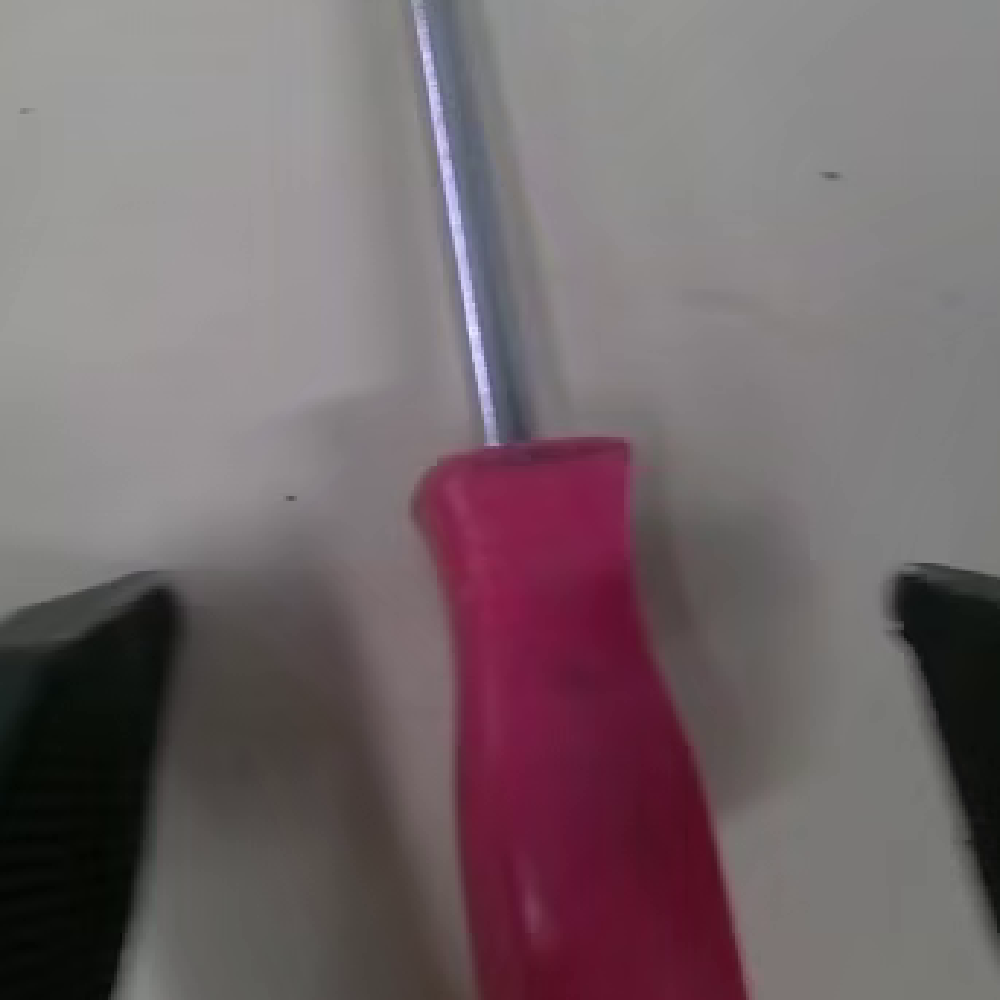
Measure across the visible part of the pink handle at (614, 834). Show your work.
Actual size ≈ 2.0 cm
Edge pixels: (466, 861), (710, 817)
Size in pixels = sqrt((710 - 466)^2 + (861 - 817)^2) = 248 px
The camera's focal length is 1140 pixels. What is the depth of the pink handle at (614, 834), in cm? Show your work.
Depth = focal length * actual size / size in pixels = 1140 * 2.0 / 248 = 9.2 cm
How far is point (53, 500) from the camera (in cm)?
10.1
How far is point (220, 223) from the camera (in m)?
0.108
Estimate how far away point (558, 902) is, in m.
0.086
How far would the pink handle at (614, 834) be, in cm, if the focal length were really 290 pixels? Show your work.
Depth = focal length * actual size / size in pixels = 290 * 2.0 / 248 = 2.3 cm
